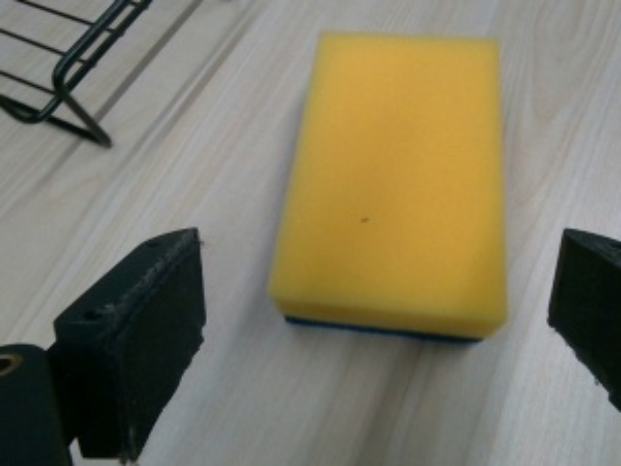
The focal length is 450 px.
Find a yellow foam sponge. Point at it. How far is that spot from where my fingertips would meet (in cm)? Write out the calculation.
Where the fingertips would meet: at (376, 254), depth ≈ 11.4 cm
Yellow foam sponge: at (388, 264), depth ≈ 13.2 cm
Forward = object depth − fingertip depth = 13.2 − 11.4 = 1.8 cm
Right of the fingertips ≈ 0.5 cm
Down from the fingertips ≈ 0.4 cm
Distance = √(forward² + right² + down²) = √(1.8² + 0.5² + 0.4²) = 1.9 cm
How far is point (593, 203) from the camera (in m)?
0.174
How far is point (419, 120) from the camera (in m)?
0.154
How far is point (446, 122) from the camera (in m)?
0.153
